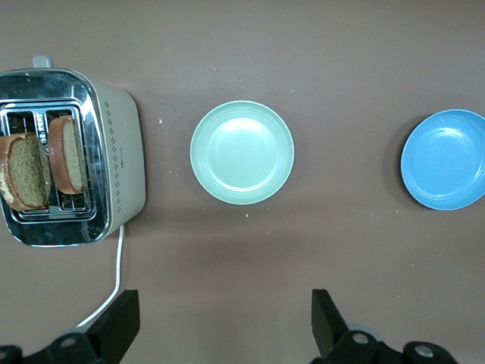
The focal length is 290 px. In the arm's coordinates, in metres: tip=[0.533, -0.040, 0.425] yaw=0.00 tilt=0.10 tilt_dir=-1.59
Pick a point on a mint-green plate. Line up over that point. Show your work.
Mint-green plate: pixel (241, 145)
Where the gripper would land: (240, 177)
Gap right in the picture ≈ 0.004 m
Gap up in the picture ≈ 0.062 m
Picture right, in the arm's axes = (cos(yaw), sin(yaw)) = (cos(0.00), sin(0.00)) = (1.000, 0.000)
Picture up, in the arm's axes = (-sin(yaw), cos(yaw)) = (0.000, 1.000)
Move = gap right * picture right + gap up * picture up = 0.004 * (1.000, 0.000) + 0.062 * (0.000, 1.000) = (0.004, 0.062) m
New position = tip + move = (0.533, -0.040) + (0.004, 0.062) = (0.537, 0.022) m
Distance to move = sqrt(0.004^2 + 0.062^2) = 0.062 m
Already lined up (within 0.02 m)? 0.062 >= 0.02, so no
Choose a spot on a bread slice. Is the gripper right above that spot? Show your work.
Bread slice: pixel (24, 164)
Where the gripper would land: (240, 177)
Gap right in the picture ≈ -0.283 m
Gap up in the picture ≈ 0.054 m
Picture right, in the arm's axes = (cos(yaw), sin(yaw)) = (cos(0.00), sin(0.00)) = (1.000, 0.000)
Picture up, in the arm's axes = (-sin(yaw), cos(yaw)) = (0.000, 1.000)
Move = gap right * picture right + gap up * picture up = -0.283 * (1.000, 0.000) + 0.054 * (0.000, 1.000) = (-0.283, 0.054) m
New position = tip + move = (0.533, -0.040) + (-0.283, 0.054) = (0.250, 0.014) m
Distance to move = sqrt((-0.283)^2 + 0.054^2) = 0.288 m
Lined up (within 0.02 m)? 0.288 >= 0.02, so no
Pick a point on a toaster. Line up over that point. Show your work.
Toaster: pixel (39, 94)
Where the gripper would land: (240, 177)
Gap right in the picture ≈ -0.260 m
Gap up in the picture ≈ 0.146 m
Picture right, in the arm's axes = (cos(yaw), sin(yaw)) = (cos(0.00), sin(0.00)) = (1.000, 0.000)
Picture up, in the arm's axes = (-sin(yaw), cos(yaw)) = (0.000, 1.000)
Move = gap right * picture right + gap up * picture up = -0.260 * (1.000, 0.000) + 0.146 * (0.000, 1.000) = (-0.260, 0.146) m
New position = tip + move = (0.533, -0.040) + (-0.260, 0.146) = (0.273, 0.106) m
Distance to move = sqrt((-0.260)^2 + 0.146^2) = 0.298 m
Already lined up (within 0.02 m)? 0.298 >= 0.02, so no
